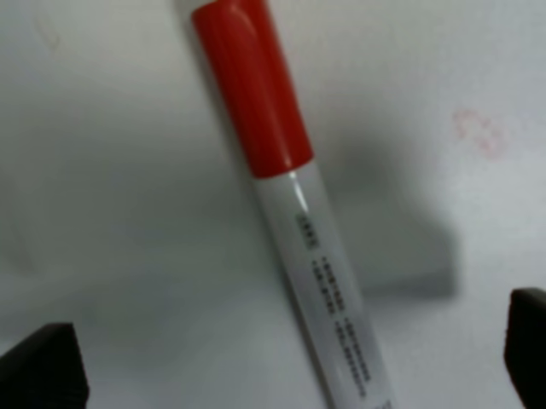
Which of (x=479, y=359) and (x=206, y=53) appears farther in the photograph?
(x=479, y=359)

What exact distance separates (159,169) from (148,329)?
0.045 m

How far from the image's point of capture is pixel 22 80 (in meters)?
0.120

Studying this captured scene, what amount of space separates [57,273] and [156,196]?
0.109 ft

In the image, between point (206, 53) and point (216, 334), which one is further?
point (216, 334)

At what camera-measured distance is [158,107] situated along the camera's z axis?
0.404 feet

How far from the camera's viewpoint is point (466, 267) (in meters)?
0.138

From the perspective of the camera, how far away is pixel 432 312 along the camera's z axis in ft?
0.466

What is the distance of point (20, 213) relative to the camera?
0.128 meters

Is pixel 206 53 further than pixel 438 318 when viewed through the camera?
No

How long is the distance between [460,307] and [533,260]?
2.3 cm

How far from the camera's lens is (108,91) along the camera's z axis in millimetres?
122

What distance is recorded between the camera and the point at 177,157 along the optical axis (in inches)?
4.99

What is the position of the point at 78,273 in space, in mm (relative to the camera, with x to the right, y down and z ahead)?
(-52, 17, 134)

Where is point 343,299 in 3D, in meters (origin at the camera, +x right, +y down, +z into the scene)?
(0.016, 0.022, 0.124)

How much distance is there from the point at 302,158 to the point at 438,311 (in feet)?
0.201

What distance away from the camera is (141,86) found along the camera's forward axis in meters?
0.122

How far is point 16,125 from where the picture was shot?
0.122 meters

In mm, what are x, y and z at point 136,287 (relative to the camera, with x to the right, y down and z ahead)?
(-37, 21, 137)

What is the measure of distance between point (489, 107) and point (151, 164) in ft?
0.272

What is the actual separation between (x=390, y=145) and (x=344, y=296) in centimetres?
3.9
